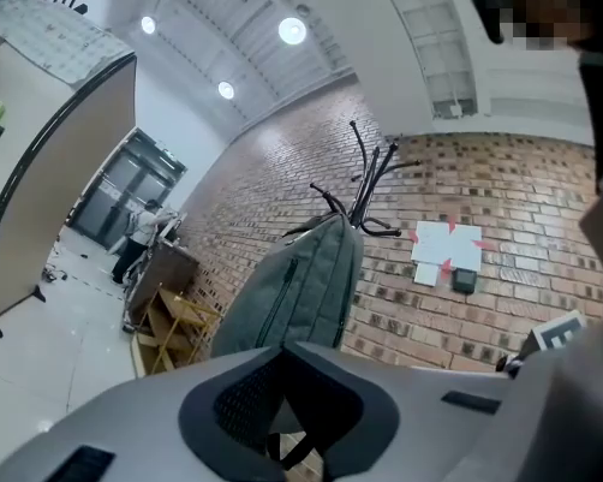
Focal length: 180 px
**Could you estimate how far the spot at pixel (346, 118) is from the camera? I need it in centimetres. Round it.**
It's 183 centimetres away.

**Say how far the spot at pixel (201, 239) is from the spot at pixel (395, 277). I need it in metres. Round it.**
About 2.27 metres apart.

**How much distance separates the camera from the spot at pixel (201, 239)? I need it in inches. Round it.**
86 inches.

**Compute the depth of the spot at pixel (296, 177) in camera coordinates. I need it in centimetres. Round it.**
It's about 166 centimetres away.

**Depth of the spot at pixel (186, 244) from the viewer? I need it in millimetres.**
Maybe 2468 millimetres.

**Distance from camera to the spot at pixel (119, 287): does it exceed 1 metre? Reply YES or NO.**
YES

